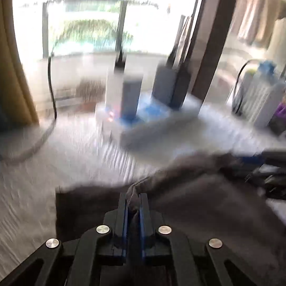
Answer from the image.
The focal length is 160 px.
Input: What is the depth value of the garment located at 201,193? Report lengths in centimetres. Tell me briefly.
Output: Approximately 14.7 centimeters.
Input: What is the depth value of the surface at 53,160? Report lengths in centimetres. Tell me briefly.
Output: Approximately 17.7 centimeters.
Input: What is the depth value of the surface at 115,140? Report lengths in centimetres. Tell me briefly.
Output: Approximately 22.0 centimeters.
Input: What is the depth value of the surface at 225,224? Report lengths in centimetres. Tell me briefly.
Output: Approximately 13.0 centimeters.
